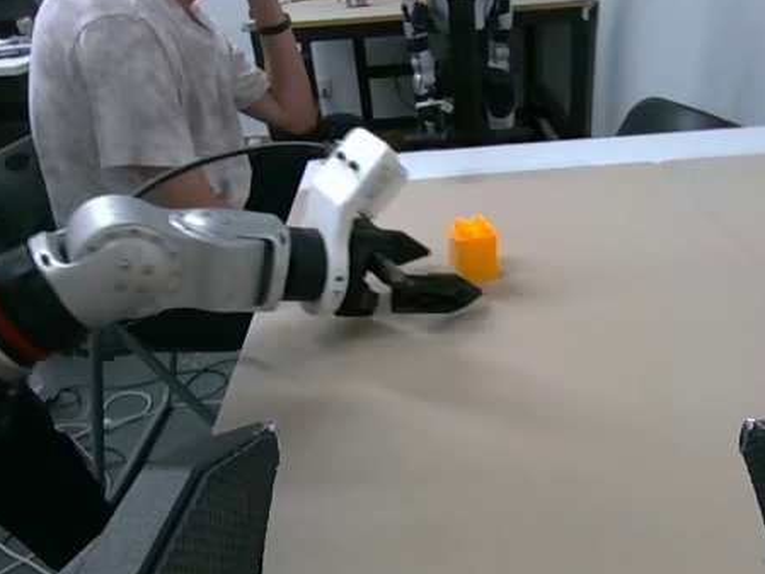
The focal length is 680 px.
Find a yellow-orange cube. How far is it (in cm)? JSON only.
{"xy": [476, 246], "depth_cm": 51.5}
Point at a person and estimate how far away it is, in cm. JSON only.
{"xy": [147, 70], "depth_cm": 82.5}
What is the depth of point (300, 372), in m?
0.418
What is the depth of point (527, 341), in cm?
44.1
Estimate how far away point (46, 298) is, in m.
0.349
